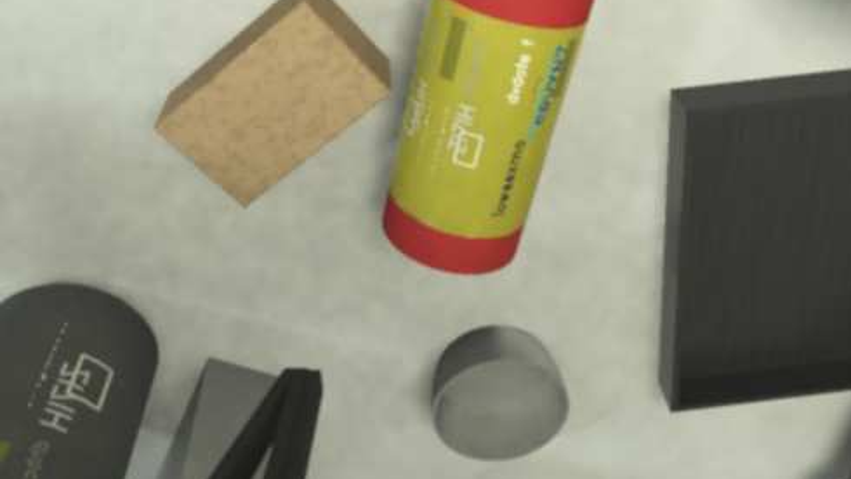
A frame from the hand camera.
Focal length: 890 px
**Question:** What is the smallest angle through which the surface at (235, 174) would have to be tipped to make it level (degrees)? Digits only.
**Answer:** 0

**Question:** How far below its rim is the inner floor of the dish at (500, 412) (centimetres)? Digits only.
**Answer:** 2

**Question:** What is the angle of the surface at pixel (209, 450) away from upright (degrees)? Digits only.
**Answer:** 0

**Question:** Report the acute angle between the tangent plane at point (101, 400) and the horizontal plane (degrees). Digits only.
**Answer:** 90

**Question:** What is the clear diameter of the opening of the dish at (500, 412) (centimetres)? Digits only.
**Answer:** 5

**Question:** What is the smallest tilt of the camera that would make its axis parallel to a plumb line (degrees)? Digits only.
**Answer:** 35

